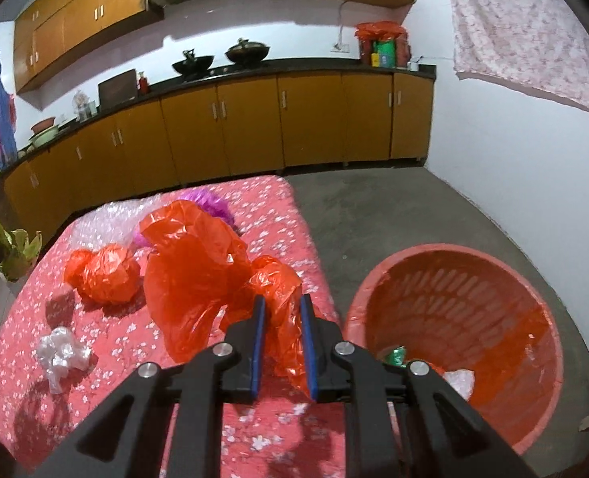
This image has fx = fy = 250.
Camera distance of the surface at <429, 203>? ~1343 mm.
How far from the camera would you say the surface at <449, 72> is? ~1143 mm.
From where the camera sits, does the surface at <437, 173> lie nearer than the surface at <445, 72>? No.
distance from the surface at <437, 173> to the surface at <154, 332>? ~2022 mm.
